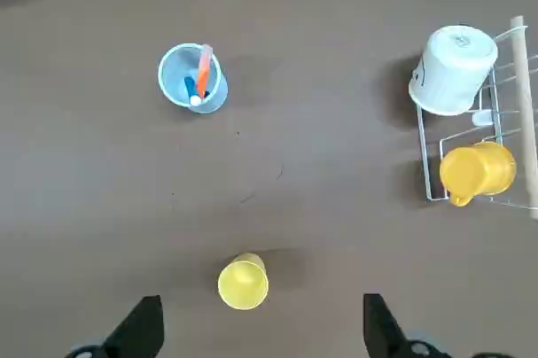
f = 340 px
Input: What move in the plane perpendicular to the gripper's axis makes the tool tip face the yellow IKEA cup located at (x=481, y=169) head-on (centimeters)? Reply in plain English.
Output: The end effector points straight at the yellow IKEA cup located at (x=481, y=169) after shifting 25.4 cm right and 3.1 cm up.
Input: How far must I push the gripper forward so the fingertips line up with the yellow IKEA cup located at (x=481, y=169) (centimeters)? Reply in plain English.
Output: Measured along the approach axis, the fingertips are short of the yellow IKEA cup located at (x=481, y=169) by 27.7 cm.
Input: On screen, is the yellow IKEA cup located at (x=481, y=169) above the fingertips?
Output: Yes.
